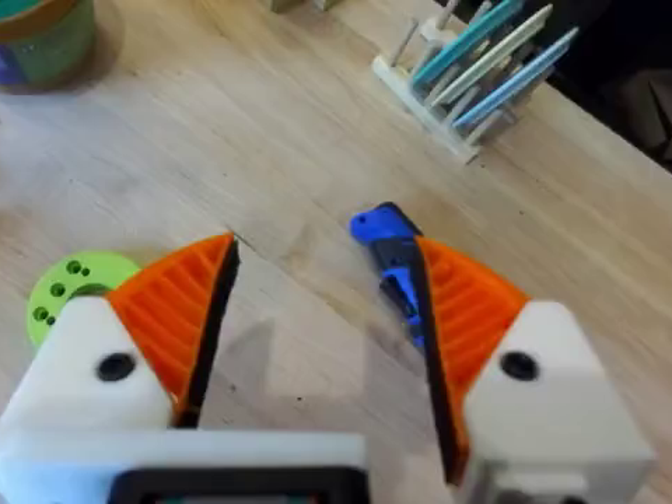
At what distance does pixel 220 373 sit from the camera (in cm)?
37.8

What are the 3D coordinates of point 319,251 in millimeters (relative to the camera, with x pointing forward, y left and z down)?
(421, 14, -1)

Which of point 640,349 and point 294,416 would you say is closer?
point 294,416

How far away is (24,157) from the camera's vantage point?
39.4 cm

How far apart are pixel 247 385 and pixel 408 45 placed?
34.9cm

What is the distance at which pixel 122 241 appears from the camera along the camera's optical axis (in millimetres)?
391

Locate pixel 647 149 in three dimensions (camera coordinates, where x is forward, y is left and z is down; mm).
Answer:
(1594, -935, -311)

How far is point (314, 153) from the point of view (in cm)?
44.5

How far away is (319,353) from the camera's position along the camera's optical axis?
1.303 ft

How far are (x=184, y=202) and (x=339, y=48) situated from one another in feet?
0.69

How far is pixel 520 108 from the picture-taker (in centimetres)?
49.9

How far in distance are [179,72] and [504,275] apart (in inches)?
13.11

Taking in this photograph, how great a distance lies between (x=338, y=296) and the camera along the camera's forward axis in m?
0.41

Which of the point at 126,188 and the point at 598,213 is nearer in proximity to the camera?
the point at 126,188

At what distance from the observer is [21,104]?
1.331 feet

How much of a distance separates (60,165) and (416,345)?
0.32 m

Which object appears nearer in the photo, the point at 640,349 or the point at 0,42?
the point at 0,42

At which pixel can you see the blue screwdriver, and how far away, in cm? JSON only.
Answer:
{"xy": [392, 261], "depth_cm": 39.8}
